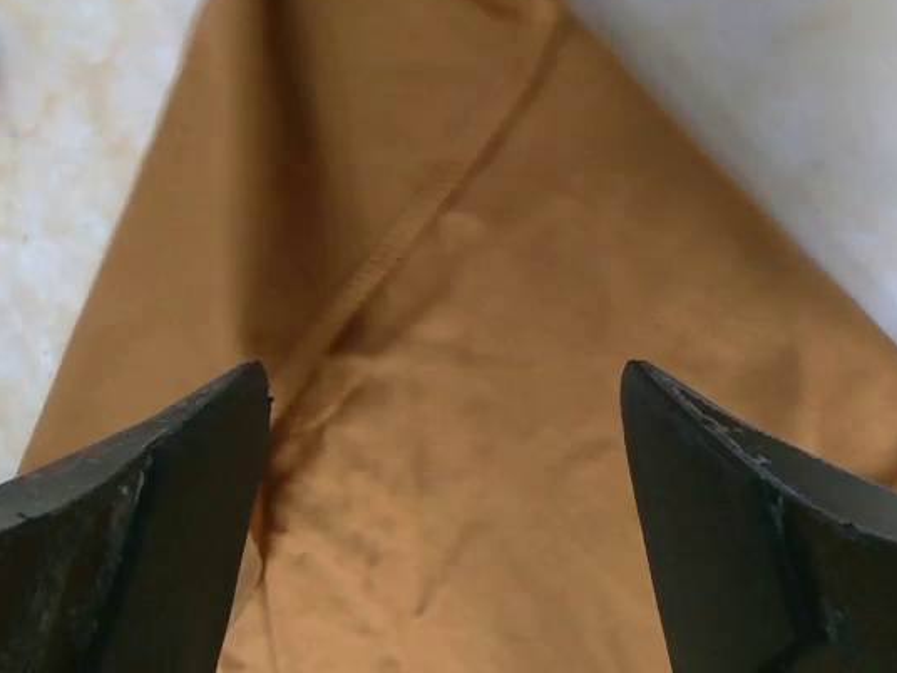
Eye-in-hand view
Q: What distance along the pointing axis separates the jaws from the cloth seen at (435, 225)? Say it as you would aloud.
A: seven centimetres
